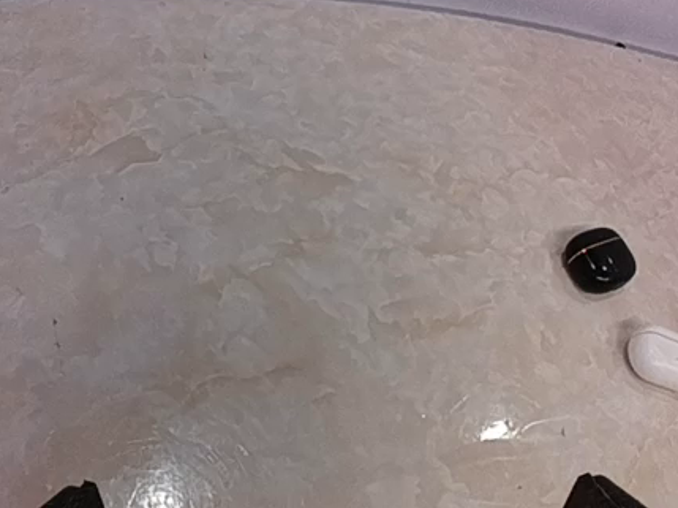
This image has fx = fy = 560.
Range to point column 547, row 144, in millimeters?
434 mm

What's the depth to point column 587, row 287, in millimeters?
346 mm

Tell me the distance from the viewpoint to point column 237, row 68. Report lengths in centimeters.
39.2 cm

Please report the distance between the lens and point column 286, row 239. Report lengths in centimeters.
31.8 cm

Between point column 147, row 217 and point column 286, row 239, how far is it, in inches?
3.2 in

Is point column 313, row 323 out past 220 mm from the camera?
yes

